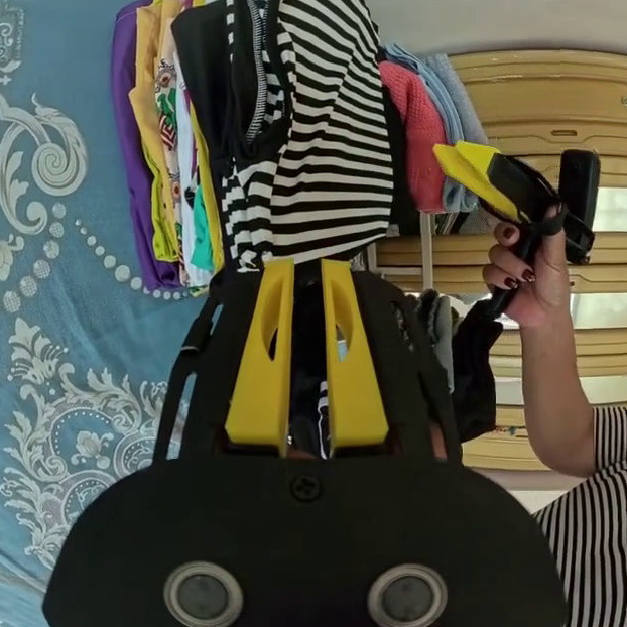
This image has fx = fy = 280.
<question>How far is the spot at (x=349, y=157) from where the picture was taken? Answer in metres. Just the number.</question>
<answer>0.301</answer>
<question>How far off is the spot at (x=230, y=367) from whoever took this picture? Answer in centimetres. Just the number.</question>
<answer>7.9</answer>
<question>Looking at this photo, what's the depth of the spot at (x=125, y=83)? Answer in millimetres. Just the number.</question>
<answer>206</answer>
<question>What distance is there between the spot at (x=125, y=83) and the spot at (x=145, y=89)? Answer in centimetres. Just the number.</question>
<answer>3.7</answer>
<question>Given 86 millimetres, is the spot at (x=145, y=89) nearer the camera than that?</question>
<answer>No.</answer>
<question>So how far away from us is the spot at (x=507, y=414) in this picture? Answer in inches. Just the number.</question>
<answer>41.9</answer>
